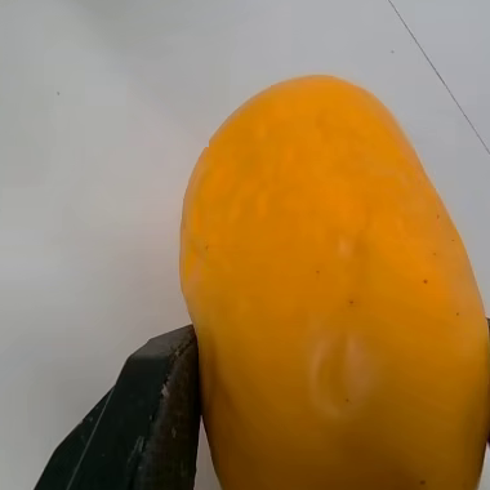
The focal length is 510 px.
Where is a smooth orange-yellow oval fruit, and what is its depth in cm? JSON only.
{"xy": [330, 290], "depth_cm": 6.8}
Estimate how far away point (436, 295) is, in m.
0.07
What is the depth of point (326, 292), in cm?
6.8
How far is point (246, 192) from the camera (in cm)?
7.7
